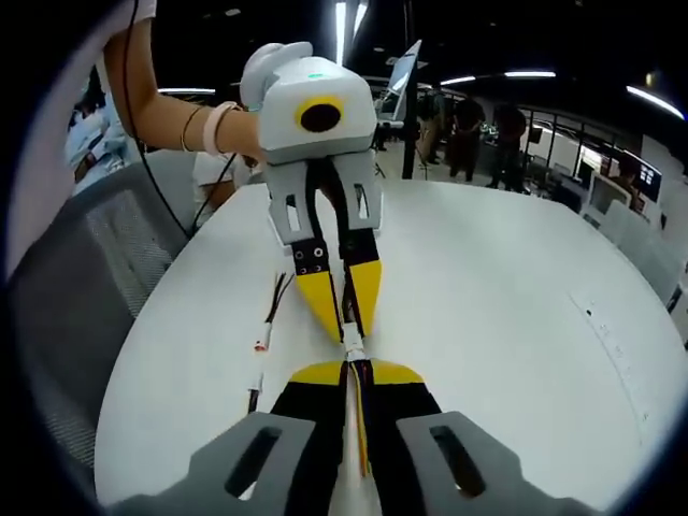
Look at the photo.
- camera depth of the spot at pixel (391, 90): 532 millimetres.
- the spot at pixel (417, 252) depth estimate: 287 millimetres.
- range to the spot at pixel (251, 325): 187 millimetres.
